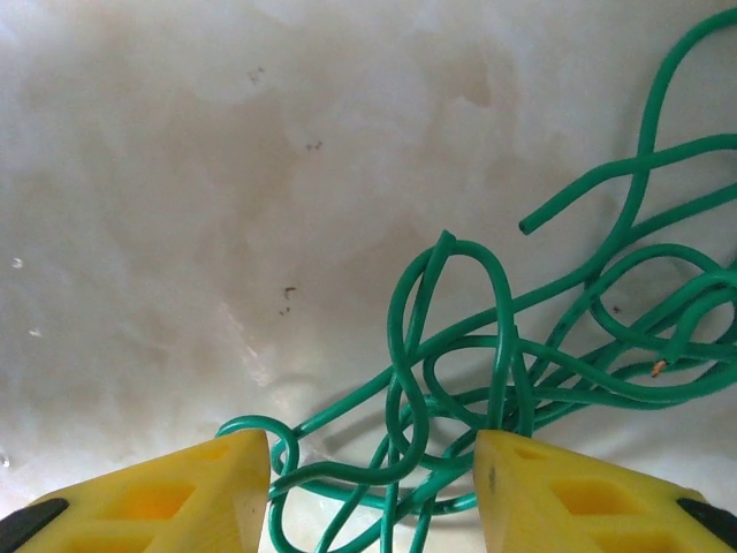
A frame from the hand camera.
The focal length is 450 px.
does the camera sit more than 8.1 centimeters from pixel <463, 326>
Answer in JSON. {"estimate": true}
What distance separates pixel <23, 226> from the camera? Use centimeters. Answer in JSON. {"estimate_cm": 12.7}
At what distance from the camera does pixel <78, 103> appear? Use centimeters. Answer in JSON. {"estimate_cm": 12.0}
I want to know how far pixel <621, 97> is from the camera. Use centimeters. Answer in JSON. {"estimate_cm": 10.0}
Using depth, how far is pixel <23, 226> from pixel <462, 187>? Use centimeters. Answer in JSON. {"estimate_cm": 12.2}
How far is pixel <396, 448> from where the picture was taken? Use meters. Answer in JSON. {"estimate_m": 0.111}
